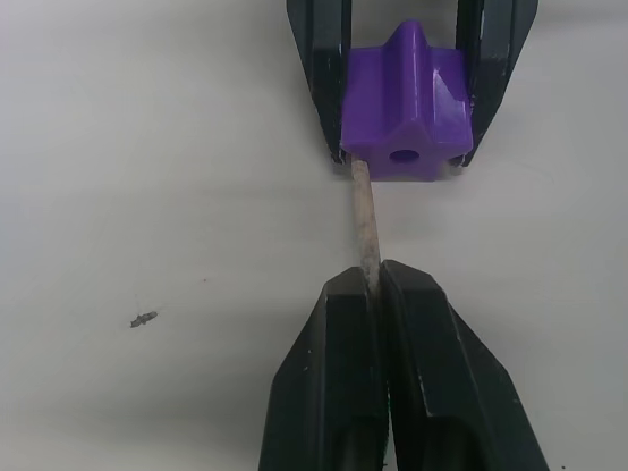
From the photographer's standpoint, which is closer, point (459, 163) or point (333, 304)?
point (333, 304)

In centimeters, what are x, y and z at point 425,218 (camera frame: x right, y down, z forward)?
(3.2, -0.5, 12.6)

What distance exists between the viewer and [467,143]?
0.354 feet

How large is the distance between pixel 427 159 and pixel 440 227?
0.82 inches

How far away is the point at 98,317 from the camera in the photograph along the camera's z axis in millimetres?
127

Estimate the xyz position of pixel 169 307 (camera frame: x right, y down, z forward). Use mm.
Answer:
(-40, 20, 125)

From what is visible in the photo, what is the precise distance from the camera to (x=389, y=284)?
84 millimetres

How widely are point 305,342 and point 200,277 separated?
62mm

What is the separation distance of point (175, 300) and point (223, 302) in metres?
0.014

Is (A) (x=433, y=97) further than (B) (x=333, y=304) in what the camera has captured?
Yes

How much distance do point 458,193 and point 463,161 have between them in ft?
0.037

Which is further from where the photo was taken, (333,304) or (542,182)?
(542,182)

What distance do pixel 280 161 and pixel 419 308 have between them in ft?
0.250

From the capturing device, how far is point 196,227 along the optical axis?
0.431ft

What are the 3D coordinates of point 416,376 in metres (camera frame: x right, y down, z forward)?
(0.014, 0.020, 0.062)

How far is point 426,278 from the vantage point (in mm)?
81

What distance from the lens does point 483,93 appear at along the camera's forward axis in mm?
109

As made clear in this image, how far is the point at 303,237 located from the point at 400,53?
54 mm

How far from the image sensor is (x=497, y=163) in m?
0.129

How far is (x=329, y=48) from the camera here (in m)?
0.109

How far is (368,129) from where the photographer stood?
0.362 feet
